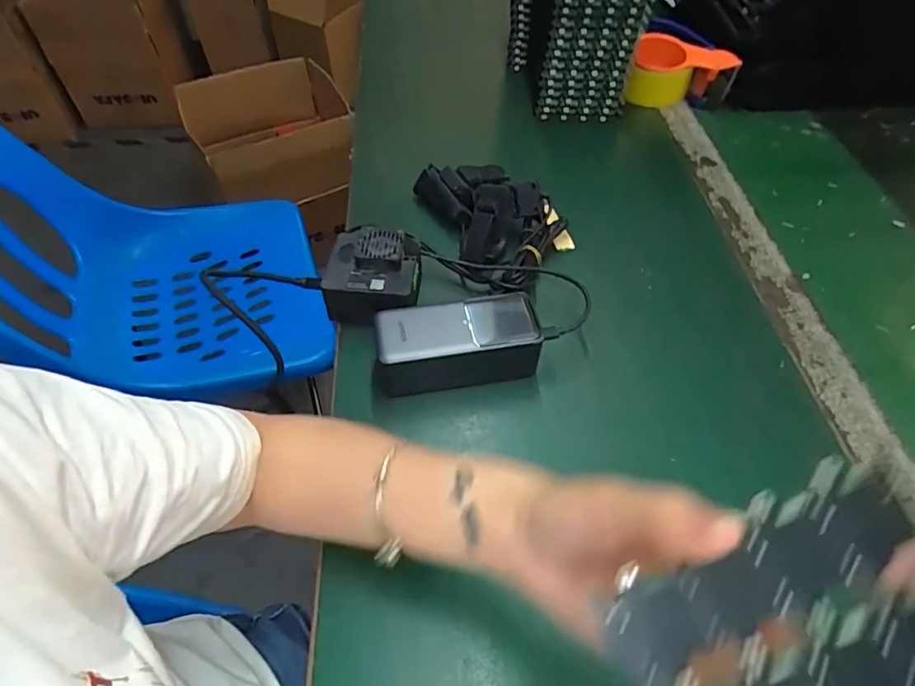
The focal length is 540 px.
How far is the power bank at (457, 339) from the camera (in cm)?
43.9
